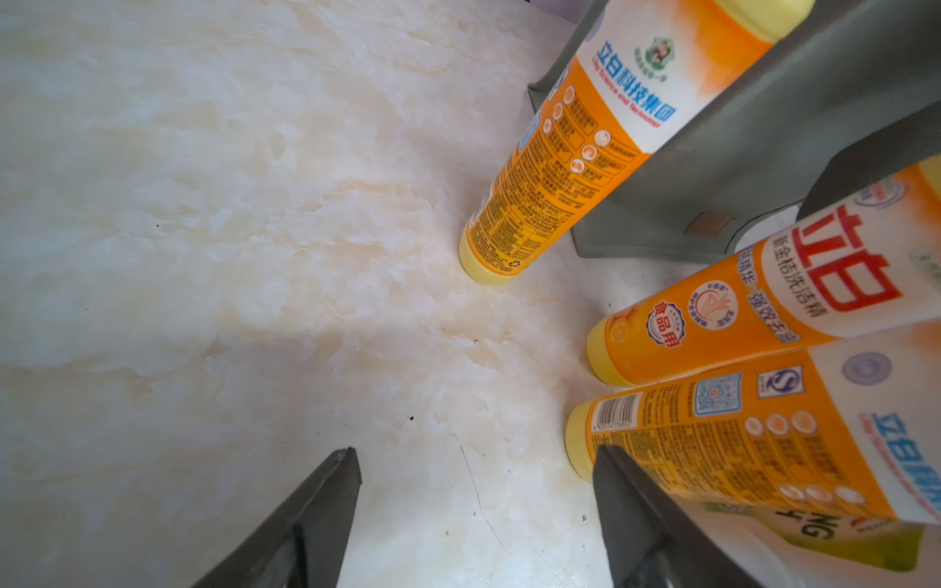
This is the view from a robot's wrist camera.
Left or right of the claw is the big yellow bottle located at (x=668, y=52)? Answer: right
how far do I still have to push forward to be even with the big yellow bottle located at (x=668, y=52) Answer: 66 millimetres
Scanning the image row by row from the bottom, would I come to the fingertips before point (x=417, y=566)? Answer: no
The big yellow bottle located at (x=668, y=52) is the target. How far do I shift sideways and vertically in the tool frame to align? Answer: 64 millimetres right / 103 millimetres up
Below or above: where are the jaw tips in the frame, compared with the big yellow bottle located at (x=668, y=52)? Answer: below
